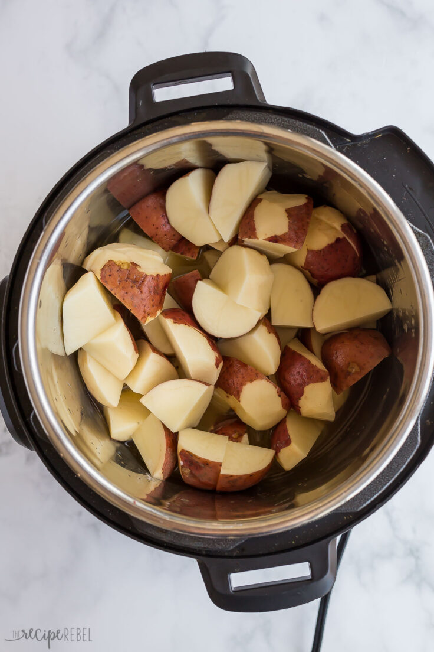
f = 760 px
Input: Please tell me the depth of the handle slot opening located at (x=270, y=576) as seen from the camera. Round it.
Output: 53 centimeters
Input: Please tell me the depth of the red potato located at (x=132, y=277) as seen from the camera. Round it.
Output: 44 centimeters
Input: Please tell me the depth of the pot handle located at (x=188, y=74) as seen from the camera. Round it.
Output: 42 centimeters
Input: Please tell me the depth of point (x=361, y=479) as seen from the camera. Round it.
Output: 41 centimeters
